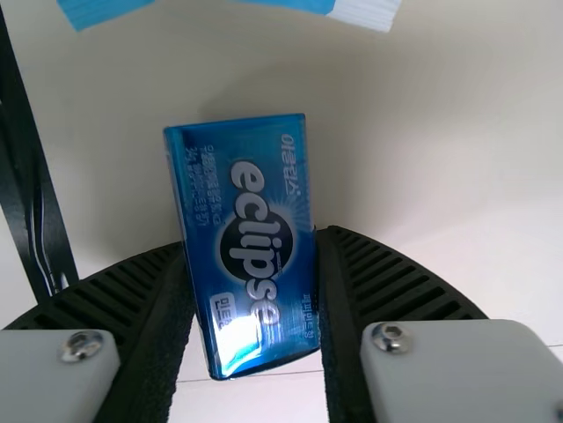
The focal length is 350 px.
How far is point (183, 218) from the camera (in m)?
0.090
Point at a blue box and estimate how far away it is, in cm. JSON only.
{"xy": [239, 172], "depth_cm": 9.0}
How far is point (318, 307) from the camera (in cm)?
10.3
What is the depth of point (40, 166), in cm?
11.2
